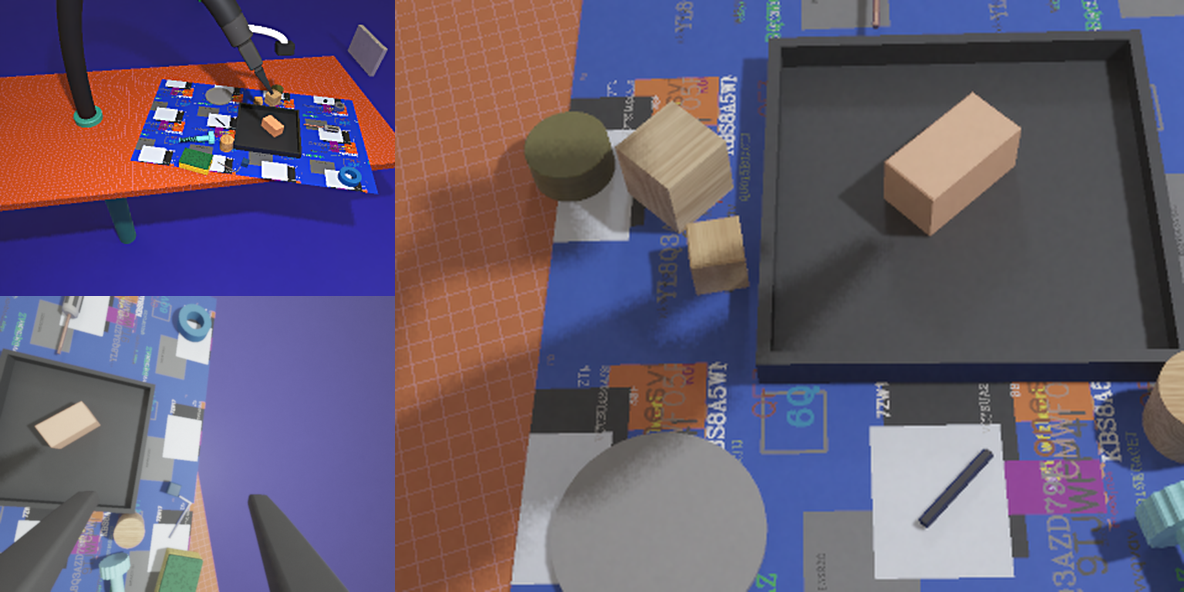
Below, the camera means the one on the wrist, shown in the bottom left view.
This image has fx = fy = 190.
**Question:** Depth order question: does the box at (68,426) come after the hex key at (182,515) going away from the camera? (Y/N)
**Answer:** N.

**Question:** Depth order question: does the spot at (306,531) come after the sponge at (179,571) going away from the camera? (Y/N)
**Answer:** Y.

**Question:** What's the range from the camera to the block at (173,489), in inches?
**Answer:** Approx. 12.0 inches.

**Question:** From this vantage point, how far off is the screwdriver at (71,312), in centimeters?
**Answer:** Approx. 28.3 centimeters.

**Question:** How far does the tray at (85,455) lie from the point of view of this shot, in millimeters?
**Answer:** Approx. 287 millimeters.

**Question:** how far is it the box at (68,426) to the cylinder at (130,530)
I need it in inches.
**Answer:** Approx. 6.4 inches.

